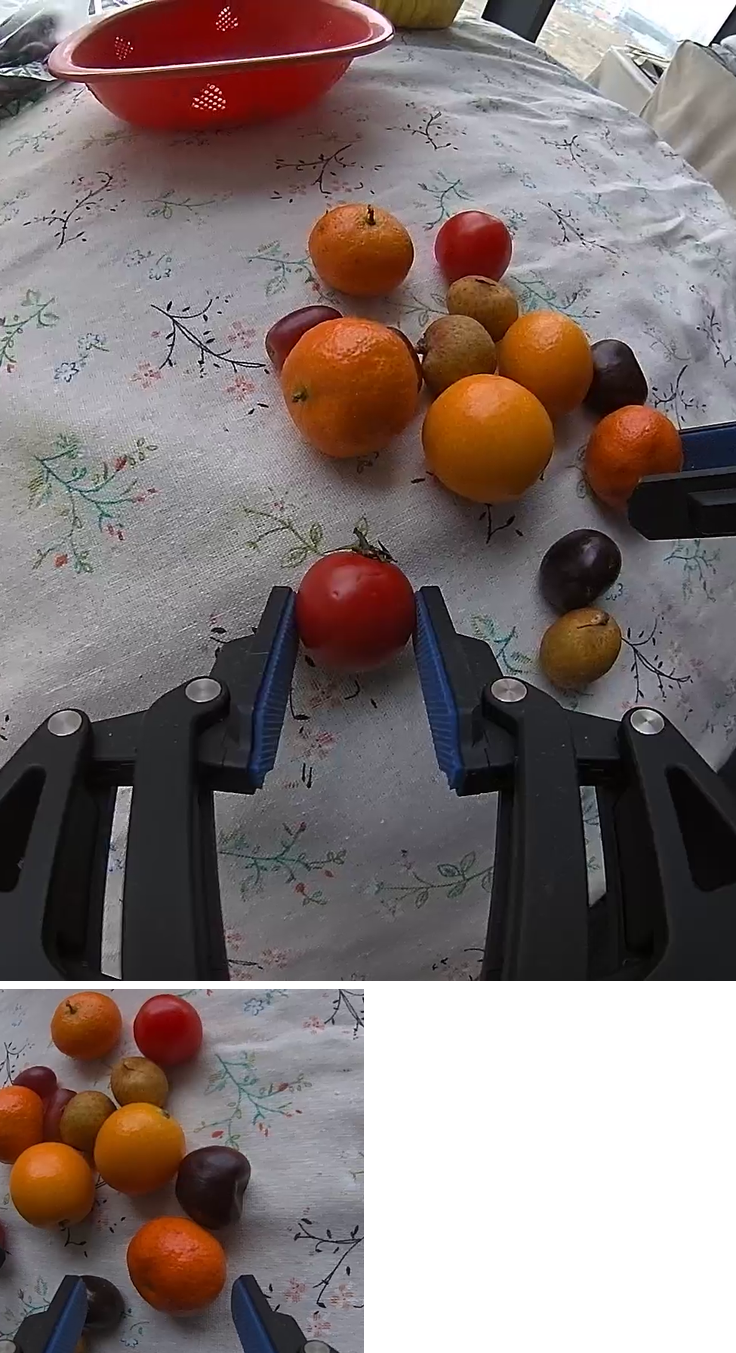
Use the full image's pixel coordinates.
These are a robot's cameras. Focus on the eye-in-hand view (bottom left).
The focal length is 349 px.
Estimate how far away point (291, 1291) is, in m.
0.130
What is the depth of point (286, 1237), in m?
0.132
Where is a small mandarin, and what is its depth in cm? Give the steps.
Position in the image: (175, 1264)
Opposite edges: (139, 1228), (213, 1301)
Size in the image = √((213 − 139)² + (1301 − 1228)²) = 104 px
Actual size ≈ 3.8 cm
Distance = focal length × actual size / size in the image = 349 × 3.8 / 104 = 12.8 cm
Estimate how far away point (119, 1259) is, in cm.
15.9
